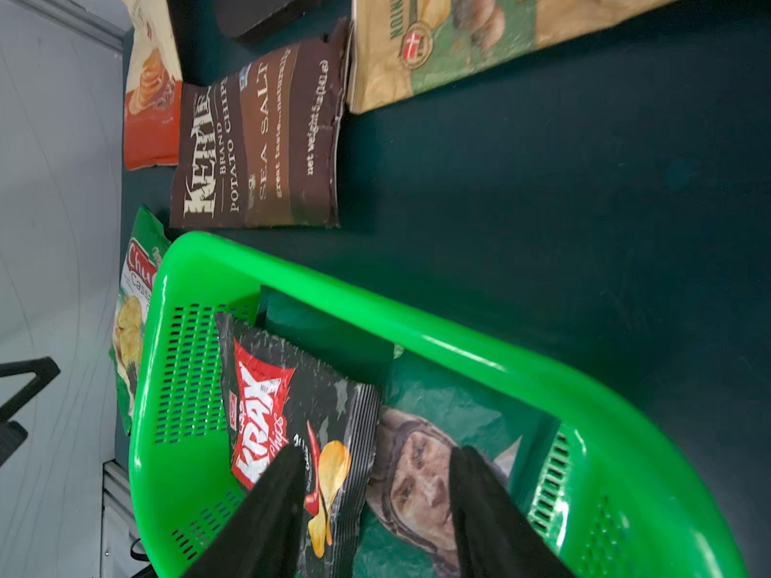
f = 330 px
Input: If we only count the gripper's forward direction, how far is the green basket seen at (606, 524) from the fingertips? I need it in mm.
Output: ~27 mm.
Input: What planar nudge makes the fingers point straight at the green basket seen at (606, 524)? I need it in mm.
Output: Right: 109 mm, down: 76 mm.
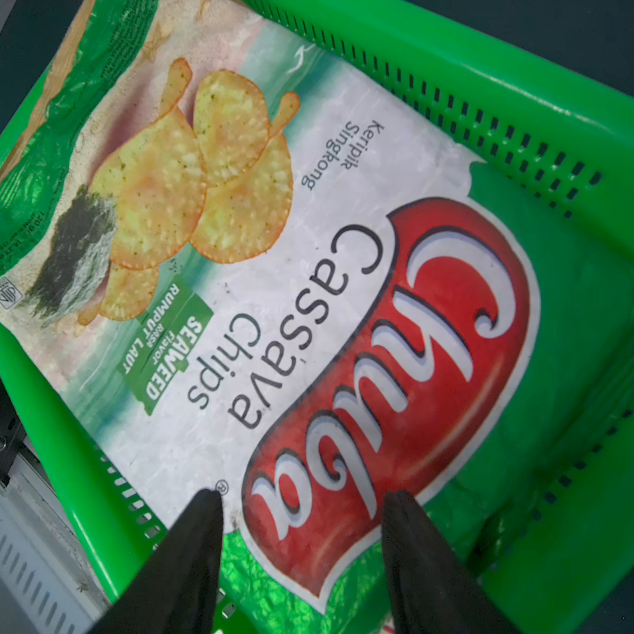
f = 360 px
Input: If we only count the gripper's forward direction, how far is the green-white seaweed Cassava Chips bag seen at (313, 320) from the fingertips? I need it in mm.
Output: ~57 mm.
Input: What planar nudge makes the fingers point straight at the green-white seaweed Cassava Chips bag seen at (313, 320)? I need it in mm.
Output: Right: 6 mm, up: 23 mm.
